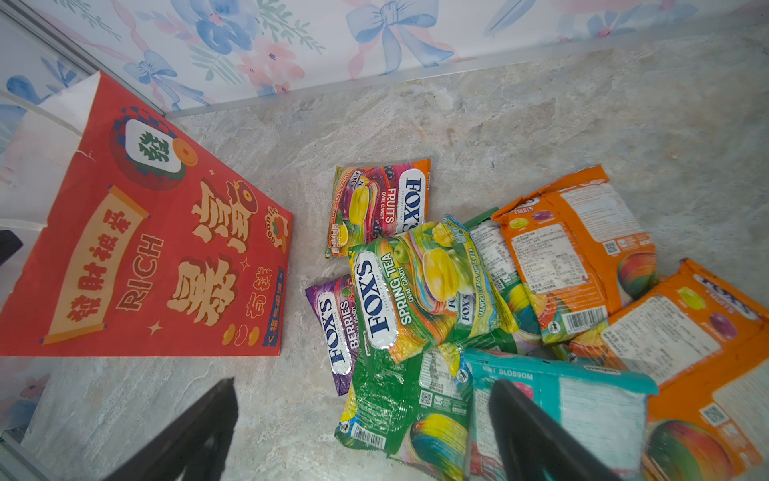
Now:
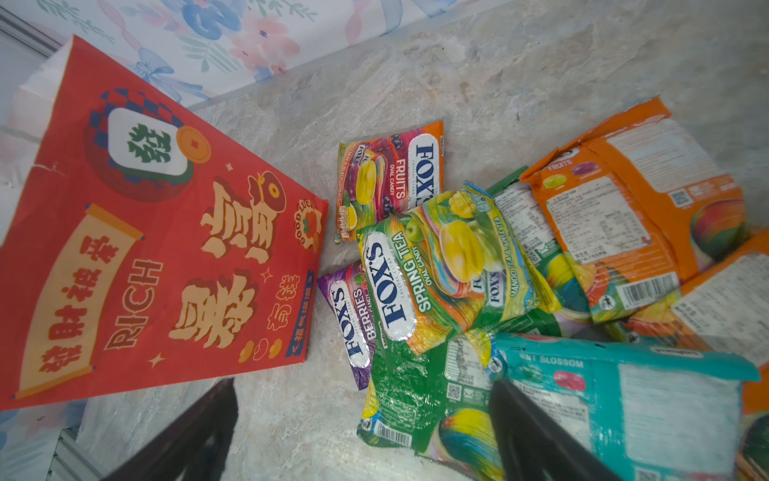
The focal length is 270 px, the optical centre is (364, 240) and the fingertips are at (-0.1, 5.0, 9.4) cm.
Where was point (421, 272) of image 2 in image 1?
[405, 290]
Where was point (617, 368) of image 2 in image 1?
[558, 381]
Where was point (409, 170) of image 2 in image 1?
[399, 199]
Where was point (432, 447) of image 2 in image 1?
[403, 449]
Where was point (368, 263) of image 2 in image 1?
[358, 278]
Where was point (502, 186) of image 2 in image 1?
[476, 222]
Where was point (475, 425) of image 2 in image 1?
[442, 429]
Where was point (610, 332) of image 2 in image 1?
[555, 352]
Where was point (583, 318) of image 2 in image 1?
[535, 339]
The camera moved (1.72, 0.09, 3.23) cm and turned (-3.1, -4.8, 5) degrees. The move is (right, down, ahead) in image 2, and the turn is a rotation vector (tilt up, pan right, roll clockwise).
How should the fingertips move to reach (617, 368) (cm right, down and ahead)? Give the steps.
Same point in image 1: (558, 381)
Lens distortion: small
Corrected for the turn = (558, 381) rotated by (3.1, 4.8, -5) degrees = (601, 353)
Parallax in x = 601 - 617 = -16 px
Pixels from centre = 601 - 364 = 237 px
Depth = (focal length * move right - pixels from centre * move ahead) / parallax = (270 * 1.72 - 237 * 3.23) / (-16) = (464.4 - 765.51) / (-16) = -301.11 / (-16) = 18.8 cm
Right of the camera ≈ 17.7 cm
Down from the camera ≈ 8.4 cm
Offset = (right, down, depth) - fingertips = (17.7, 8.4, 18.8) - (-0.1, 5.0, 9.4) = (17.8, 3.4, 9.4) cm
Is that point where the fingertips would close? no
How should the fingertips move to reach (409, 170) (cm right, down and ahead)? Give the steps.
Same point in image 1: (399, 199)
Lens distortion: small
Corrected for the turn = (399, 199) rotated by (3.1, 4.8, -5) degrees = (418, 179)
Parallax in x = 418 - 409 = 9 px, too small to triangulate
Depth ≈ 31.6 cm
Right of the camera ≈ 5.4 cm
Down from the camera ≈ -7.7 cm
Offset = (right, down, depth) - fingertips = (5.4, -7.7, 31.6) - (-0.1, 5.0, 9.4) = (5.5, -12.7, 22.2) cm
Is that point where the fingertips would close? no
